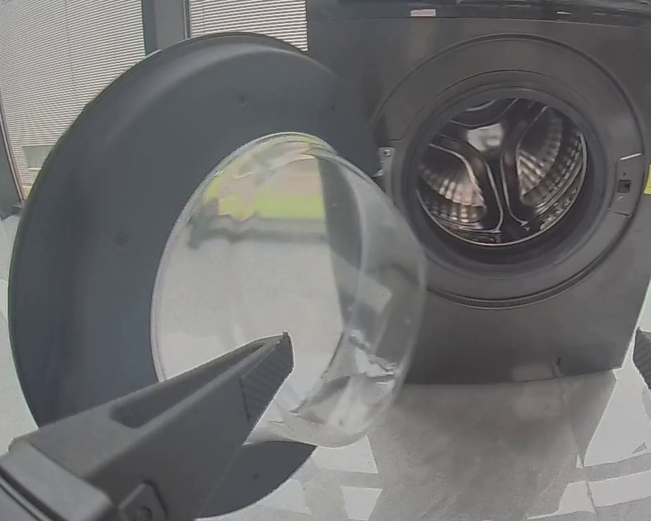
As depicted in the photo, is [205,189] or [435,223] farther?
[435,223]

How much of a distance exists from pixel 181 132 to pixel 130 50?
1436mm

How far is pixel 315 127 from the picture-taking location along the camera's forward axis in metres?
0.341

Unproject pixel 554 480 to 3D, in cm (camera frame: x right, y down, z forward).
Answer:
(35.4, 41.4, 53.2)

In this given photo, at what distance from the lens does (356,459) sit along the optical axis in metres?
0.680

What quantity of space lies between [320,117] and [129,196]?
0.202 m

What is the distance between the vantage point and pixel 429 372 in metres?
0.738

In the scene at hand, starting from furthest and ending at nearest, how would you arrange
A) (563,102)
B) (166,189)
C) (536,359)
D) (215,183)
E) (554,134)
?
(536,359)
(554,134)
(563,102)
(215,183)
(166,189)

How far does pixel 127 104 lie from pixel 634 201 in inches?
25.06

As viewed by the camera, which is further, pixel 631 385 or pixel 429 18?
pixel 631 385

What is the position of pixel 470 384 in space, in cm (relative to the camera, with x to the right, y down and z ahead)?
(28.7, 27.6, 73.8)

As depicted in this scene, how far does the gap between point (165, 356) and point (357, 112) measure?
31.0 cm

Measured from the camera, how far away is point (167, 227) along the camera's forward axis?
23.7cm

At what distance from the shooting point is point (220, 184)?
0.863ft

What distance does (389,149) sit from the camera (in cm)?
50.4

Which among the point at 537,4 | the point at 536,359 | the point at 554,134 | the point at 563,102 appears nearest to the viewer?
the point at 537,4

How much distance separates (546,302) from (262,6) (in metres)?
1.184

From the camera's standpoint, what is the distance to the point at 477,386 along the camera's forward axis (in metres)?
0.736

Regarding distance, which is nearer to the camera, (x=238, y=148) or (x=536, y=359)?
(x=238, y=148)

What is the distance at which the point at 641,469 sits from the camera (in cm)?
47.3

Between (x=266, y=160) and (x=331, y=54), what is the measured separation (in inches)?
9.96

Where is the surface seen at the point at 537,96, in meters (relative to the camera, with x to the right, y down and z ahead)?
(0.277, -0.213, 0.393)

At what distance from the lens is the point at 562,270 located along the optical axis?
0.532 meters
